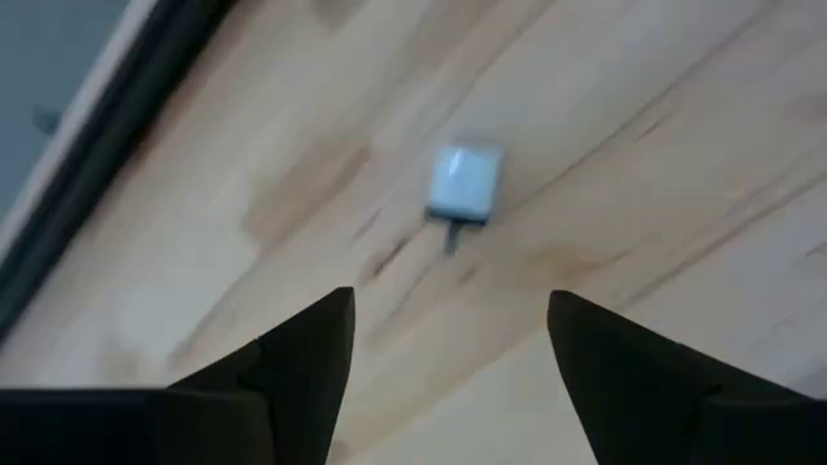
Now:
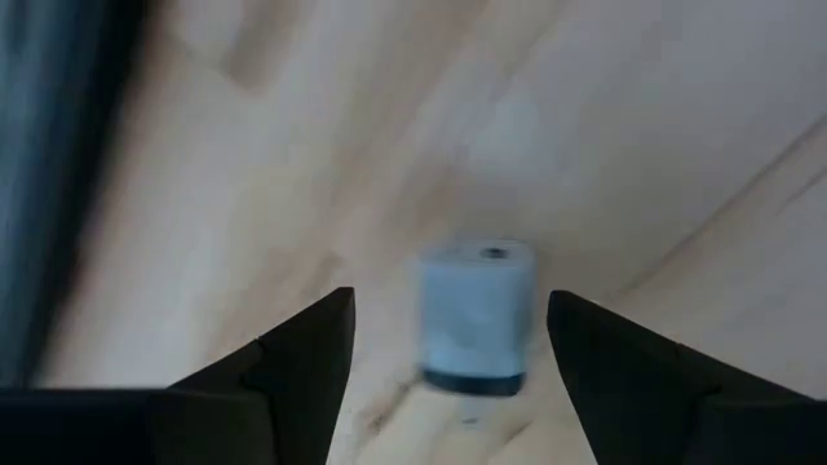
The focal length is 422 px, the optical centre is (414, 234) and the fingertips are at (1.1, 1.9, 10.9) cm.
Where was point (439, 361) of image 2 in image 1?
[440, 198]
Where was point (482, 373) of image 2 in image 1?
[466, 212]
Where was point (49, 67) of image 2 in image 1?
out of view
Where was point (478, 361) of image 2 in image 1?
[466, 202]
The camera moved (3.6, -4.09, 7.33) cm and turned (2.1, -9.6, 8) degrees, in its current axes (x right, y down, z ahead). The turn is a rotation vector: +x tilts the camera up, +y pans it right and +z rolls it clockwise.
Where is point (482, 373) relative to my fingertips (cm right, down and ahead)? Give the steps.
Match in image 1: (466, 212)
Lens distortion: small
Without the rotation = (466, 212) rotated by (-2.1, 9.6, -8) degrees = (537, 215)
Shift in y = 215 - 373 = -158 px
Pixels from centre = 215 - 234 = -19 px
Depth = (focal length · move down - pixels from centre · move ahead) / shift = (422 · (-4.09) - (-19) · 7.33) / (-158) = (-1725.98 - (-139.27)) / (-158) = -1586.71 / (-158) = 10.0 cm
Right of the camera = (x - centre x) · depth / focal length = (482 - 414) · 10.0 / 422 = 1.6 cm
Down from the camera = (y - centre y) · depth / focal length = (373 - 234) · 10.0 / 422 = 3.3 cm
Offset = (right, down, depth) - fingertips = (1.6, 3.3, 10.0) - (1.1, 1.9, 10.9) = (0.5, 1.4, -0.9) cm
Between the fingers? maybe
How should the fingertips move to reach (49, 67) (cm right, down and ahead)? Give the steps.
Match in image 1: out of view, so can't triangulate
Estimated depth ≈ 15.4 cm
Right of the camera ≈ -13.5 cm
Down from the camera ≈ -6.2 cm
Offset = (right, down, depth) - fingertips = (-13.5, -6.2, 15.4) - (1.1, 1.9, 10.9) = (-14.6, -8.1, 4.5) cm
Between the fingers? no
